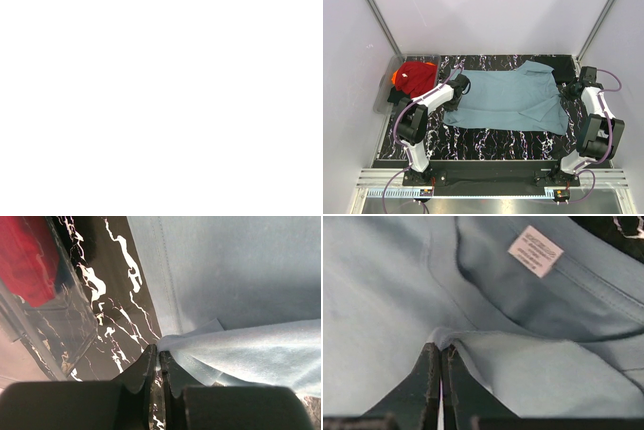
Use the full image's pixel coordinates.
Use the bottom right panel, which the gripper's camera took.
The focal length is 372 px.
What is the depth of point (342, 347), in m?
0.34
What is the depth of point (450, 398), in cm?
9.1
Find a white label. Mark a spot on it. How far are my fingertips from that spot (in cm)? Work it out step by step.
Where the fingertips would meet: at (440, 351), depth: about 14.9 cm
White label: at (534, 250), depth: about 21.6 cm
Forward = object depth - fingertip depth = 21.6 - 14.9 = 6.7 cm
Right of the fingertips: about 5.4 cm
Down from the fingertips: about -5.0 cm
Total distance = sqrt(forward^2 + right^2 + down^2) = sqrt(6.7^2 + 5.4^2 + (-5.0)^2) = 10.0 cm
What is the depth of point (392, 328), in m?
0.31
